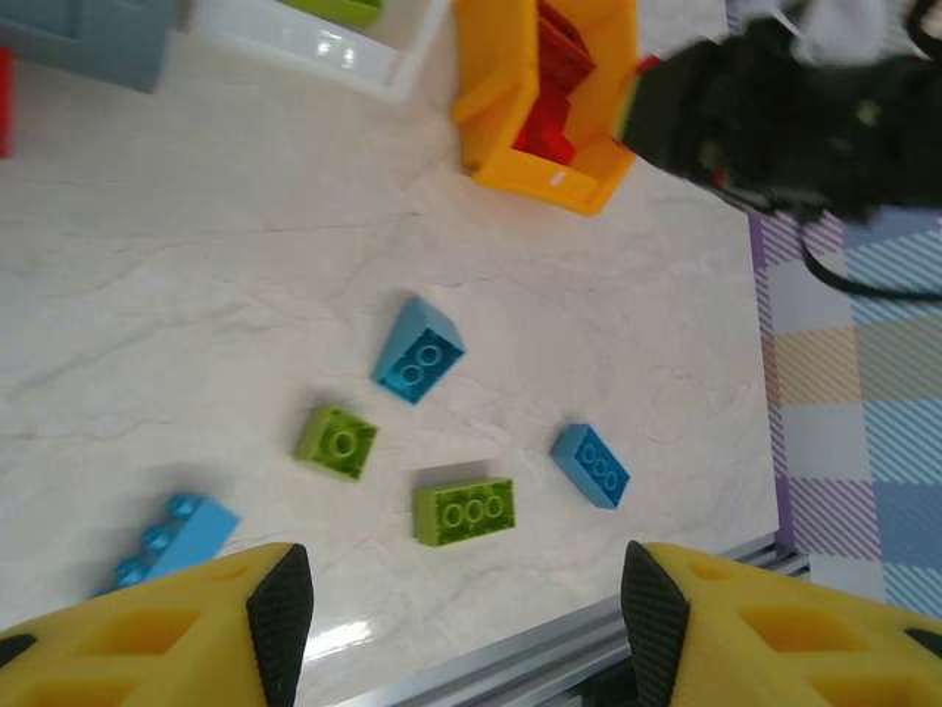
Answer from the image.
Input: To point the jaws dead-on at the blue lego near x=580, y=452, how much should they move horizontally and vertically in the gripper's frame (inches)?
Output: It's 3.3 in right and 6.8 in down.
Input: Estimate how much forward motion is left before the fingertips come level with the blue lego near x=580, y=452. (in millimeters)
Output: Something like 275 mm.
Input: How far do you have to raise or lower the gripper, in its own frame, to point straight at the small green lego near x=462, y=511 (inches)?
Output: It's 6.4 in down in the gripper's frame.
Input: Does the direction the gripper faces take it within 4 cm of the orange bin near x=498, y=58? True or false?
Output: false
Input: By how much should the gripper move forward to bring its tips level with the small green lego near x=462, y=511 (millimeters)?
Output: 202 mm from the fingertips.
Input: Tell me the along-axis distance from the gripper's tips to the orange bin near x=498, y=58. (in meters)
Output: About 0.346 m, forward only.
